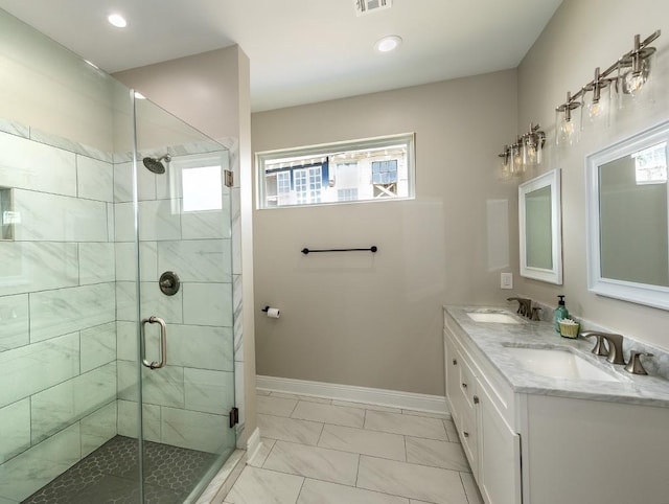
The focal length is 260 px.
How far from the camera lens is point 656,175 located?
3.28ft

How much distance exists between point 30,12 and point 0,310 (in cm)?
160

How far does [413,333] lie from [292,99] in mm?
2282

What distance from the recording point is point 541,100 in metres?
1.73

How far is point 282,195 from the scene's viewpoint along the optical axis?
101 inches

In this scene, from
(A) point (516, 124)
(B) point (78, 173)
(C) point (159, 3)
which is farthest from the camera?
(A) point (516, 124)

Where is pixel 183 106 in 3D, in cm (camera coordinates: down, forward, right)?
(-98, 178, -102)

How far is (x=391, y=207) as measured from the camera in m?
2.24

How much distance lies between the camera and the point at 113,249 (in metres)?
1.80

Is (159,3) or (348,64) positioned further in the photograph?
(348,64)

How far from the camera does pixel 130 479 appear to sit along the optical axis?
1503 mm

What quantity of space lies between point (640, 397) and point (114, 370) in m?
2.69

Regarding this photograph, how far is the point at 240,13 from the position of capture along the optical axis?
1.47 meters

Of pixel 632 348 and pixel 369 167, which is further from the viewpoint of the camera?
pixel 369 167

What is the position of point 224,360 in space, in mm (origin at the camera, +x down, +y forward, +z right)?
(706, 1728, -719)

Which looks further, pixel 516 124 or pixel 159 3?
pixel 516 124

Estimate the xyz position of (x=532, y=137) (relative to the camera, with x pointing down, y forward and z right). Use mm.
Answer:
(-736, 1703, 1274)

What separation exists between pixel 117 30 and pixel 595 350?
3.03 meters

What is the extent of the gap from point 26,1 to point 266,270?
2.09m

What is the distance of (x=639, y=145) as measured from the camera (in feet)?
3.45

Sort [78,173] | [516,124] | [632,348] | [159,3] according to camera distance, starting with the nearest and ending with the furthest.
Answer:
[632,348] < [159,3] < [78,173] < [516,124]

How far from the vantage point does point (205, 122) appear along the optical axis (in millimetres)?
1733

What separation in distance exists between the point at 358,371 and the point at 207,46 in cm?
266
